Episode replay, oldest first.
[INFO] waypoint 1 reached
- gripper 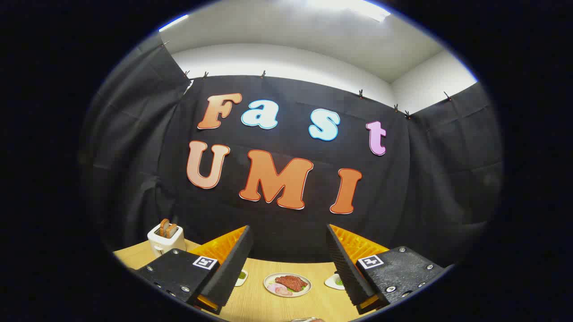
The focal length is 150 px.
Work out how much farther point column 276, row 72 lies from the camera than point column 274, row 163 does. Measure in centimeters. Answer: 25.1 cm, approximately.
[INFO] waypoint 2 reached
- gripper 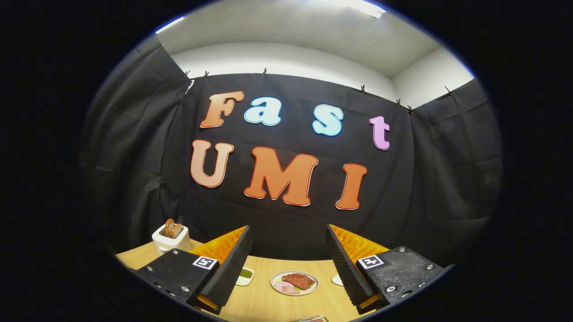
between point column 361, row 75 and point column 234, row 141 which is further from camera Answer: Point column 361, row 75 is further away.
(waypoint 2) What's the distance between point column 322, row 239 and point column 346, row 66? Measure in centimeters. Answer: roughly 203.8 cm
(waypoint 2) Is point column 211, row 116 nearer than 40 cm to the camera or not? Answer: No.
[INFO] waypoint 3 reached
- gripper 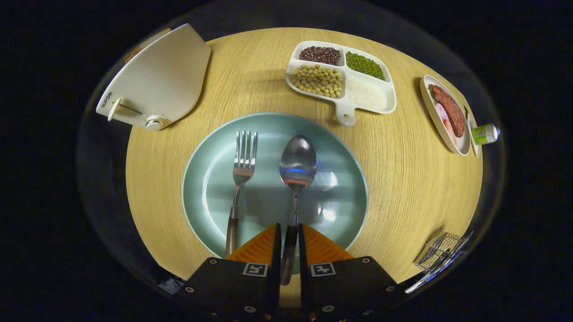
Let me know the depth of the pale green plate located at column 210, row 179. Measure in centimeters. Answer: The camera is 15.9 cm from the pale green plate located at column 210, row 179.
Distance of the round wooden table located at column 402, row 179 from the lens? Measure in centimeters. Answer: It's roughly 16.3 cm from the lens.
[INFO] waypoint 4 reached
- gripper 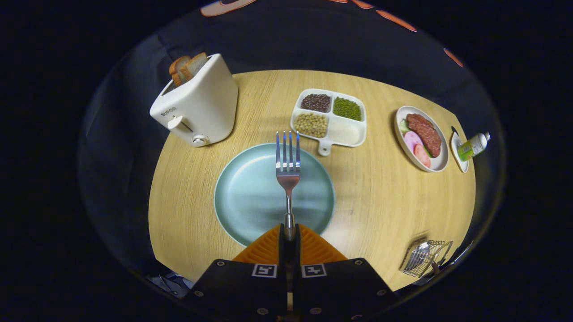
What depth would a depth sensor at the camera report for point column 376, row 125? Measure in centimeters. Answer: It's roughly 29.9 cm from the lens.
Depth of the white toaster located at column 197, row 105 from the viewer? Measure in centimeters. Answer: It's roughly 17.4 cm from the lens.
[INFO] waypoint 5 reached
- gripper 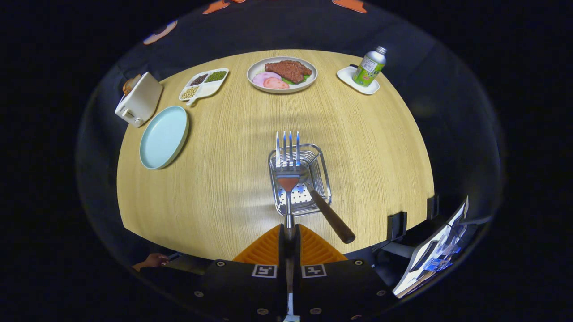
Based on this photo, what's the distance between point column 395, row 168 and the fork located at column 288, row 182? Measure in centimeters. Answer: Around 30.6 cm, point to point.
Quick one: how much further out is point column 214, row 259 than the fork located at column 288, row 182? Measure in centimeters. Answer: 8.9 cm.
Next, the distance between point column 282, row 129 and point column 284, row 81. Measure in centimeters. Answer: I'd say 17.9 cm.
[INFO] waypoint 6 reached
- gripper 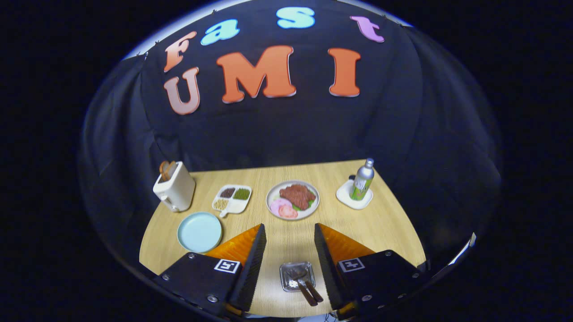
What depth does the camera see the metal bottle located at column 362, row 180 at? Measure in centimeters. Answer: Roughly 45.8 cm.
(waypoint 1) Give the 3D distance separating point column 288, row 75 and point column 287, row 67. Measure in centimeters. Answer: Approximately 28.8 cm.
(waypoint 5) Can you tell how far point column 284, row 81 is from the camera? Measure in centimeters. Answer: Roughly 34.7 cm from the viewpoint.
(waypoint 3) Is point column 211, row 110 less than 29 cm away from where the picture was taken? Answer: Yes.
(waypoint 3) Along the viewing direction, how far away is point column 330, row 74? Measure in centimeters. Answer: Estimated at 15.9 cm.
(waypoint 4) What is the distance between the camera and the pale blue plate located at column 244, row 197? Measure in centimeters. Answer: I'd say 25.1 cm.
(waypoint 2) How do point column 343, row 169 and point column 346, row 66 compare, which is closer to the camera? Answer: Pretty sure it's point column 343, row 169.
